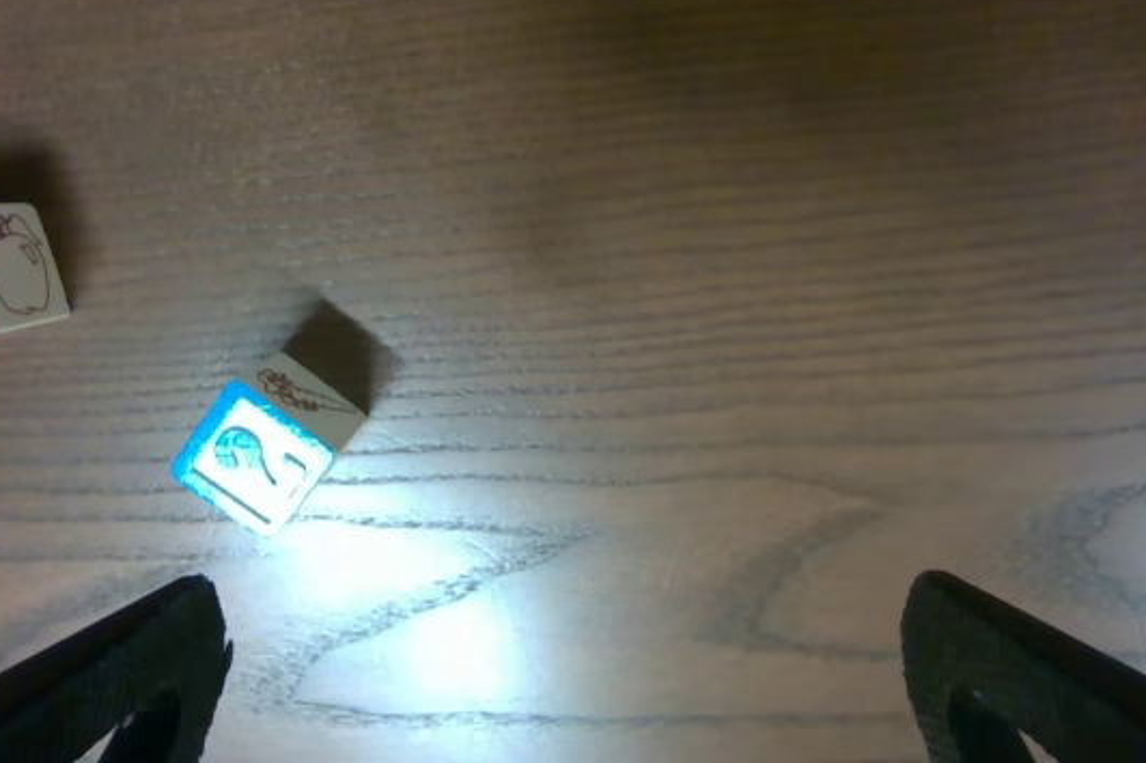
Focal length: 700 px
width (the blue block) (centimeters) ... 2.9
the blue block distance from lens (centimeters) ... 16.0
